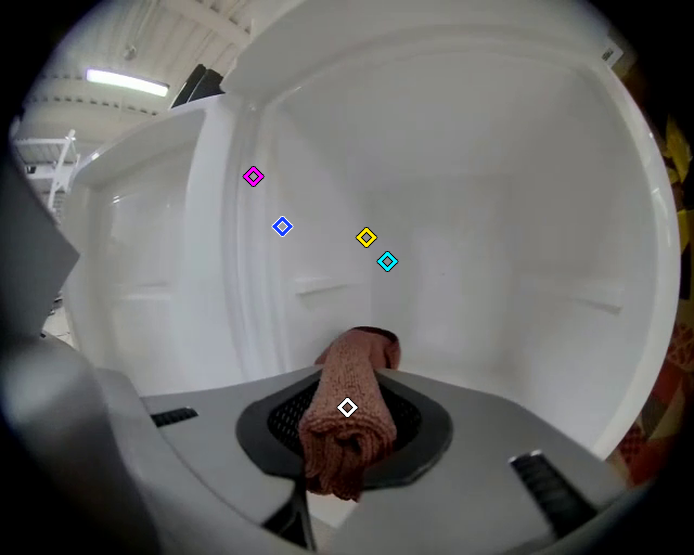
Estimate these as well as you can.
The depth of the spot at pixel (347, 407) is 5.1 cm.
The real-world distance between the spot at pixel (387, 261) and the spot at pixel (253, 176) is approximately 18.3 cm.
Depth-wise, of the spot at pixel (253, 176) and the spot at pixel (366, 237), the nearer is the spot at pixel (253, 176).
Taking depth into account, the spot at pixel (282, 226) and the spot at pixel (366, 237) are 13.6 cm apart.
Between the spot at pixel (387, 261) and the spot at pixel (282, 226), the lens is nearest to the spot at pixel (282, 226).
